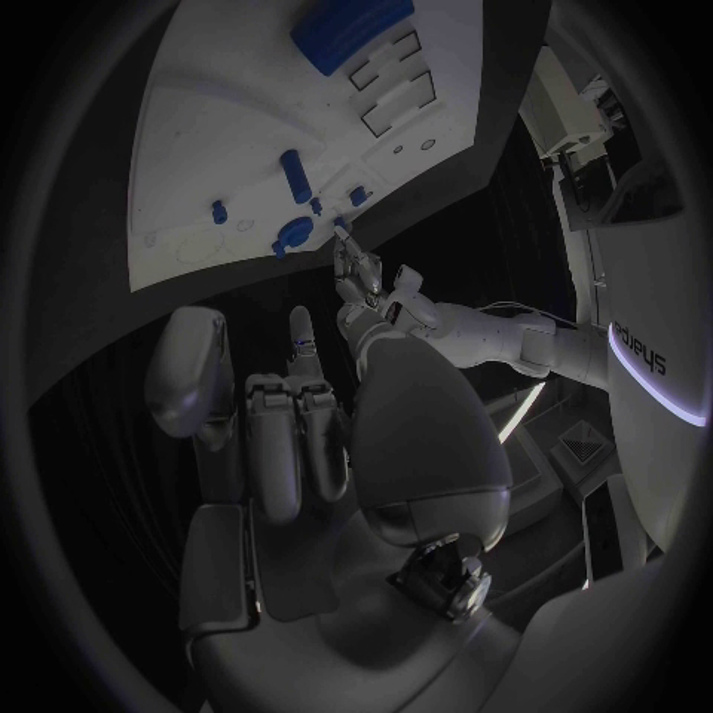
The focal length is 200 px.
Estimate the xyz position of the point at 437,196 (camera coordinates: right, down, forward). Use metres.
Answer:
(0.240, -0.358, 0.463)

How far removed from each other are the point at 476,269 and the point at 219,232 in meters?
1.411

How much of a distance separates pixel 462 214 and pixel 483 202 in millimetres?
191

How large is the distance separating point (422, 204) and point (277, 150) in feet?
1.610

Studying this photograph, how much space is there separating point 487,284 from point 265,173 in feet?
4.706

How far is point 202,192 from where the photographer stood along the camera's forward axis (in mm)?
114

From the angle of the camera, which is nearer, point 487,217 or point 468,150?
point 468,150

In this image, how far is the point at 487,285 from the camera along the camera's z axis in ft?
3.733

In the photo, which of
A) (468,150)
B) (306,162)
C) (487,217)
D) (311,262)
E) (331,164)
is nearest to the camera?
(306,162)

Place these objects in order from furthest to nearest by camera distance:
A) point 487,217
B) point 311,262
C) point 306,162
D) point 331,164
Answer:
1. point 487,217
2. point 311,262
3. point 331,164
4. point 306,162

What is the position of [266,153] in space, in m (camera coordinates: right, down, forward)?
(-0.069, -0.131, 0.121)

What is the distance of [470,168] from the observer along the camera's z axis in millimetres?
339

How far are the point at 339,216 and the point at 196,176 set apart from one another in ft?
0.913

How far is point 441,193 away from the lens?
17.69 inches

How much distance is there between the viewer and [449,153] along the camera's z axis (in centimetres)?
25.1

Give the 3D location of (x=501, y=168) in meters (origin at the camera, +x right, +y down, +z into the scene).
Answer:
(1.027, -1.032, 0.907)

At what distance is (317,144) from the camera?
5.51 inches

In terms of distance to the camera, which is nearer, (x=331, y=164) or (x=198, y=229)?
(x=198, y=229)

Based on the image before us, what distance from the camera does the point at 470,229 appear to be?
3.628 ft

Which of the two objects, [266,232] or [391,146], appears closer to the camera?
[391,146]

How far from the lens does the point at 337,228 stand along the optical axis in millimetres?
351

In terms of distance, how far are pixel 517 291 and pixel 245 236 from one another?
5.036 ft

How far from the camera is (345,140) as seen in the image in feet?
0.533
